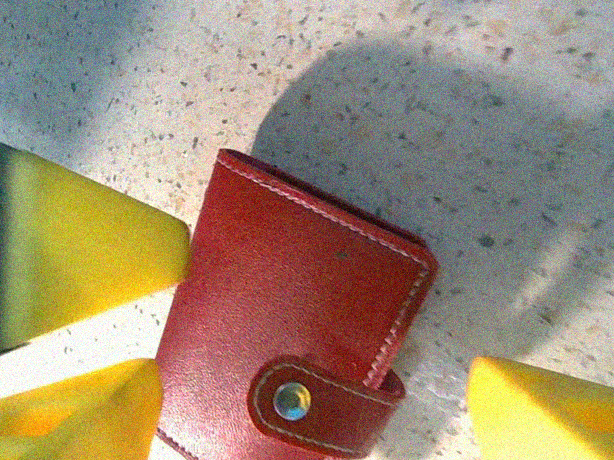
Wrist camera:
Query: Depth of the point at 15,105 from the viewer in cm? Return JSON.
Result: {"value_cm": 19.7}
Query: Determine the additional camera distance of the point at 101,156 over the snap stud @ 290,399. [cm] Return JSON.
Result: {"value_cm": 6.5}
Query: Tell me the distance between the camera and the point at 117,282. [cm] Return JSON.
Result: {"value_cm": 8.3}
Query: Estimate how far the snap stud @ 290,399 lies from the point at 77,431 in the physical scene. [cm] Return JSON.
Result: {"value_cm": 5.7}
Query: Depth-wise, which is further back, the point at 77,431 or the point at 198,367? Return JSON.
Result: {"value": "point at 198,367"}
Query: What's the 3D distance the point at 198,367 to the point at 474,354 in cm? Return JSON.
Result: {"value_cm": 8.3}
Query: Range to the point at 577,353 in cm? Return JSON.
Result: {"value_cm": 10.3}
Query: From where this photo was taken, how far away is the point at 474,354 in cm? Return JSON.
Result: {"value_cm": 11.4}
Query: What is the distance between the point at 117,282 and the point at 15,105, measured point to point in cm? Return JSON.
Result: {"value_cm": 17.0}
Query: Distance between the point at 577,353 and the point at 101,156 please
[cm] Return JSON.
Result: {"value_cm": 18.3}
